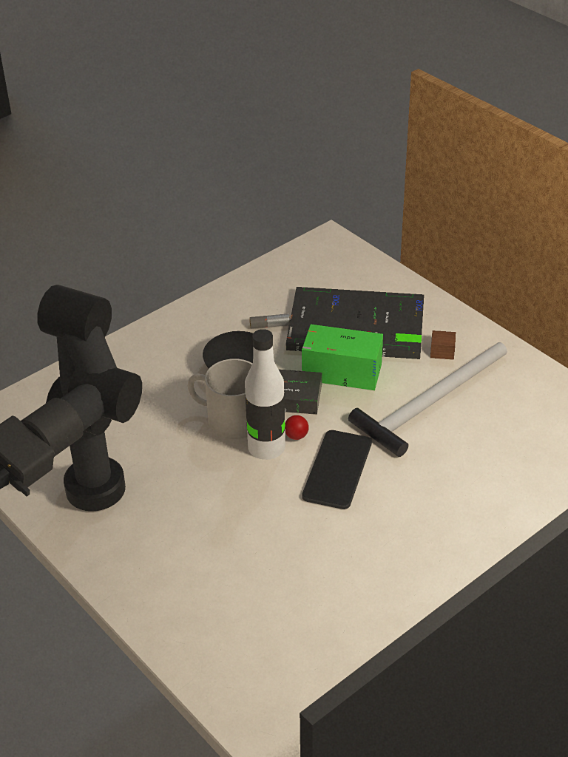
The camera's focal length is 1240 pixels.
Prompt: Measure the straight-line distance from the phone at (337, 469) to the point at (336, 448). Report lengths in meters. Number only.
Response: 0.05

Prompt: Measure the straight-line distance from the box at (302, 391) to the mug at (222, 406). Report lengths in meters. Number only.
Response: 0.15

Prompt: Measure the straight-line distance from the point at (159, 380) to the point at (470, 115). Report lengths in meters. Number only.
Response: 0.79

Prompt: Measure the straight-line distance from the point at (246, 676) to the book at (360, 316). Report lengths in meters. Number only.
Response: 0.76

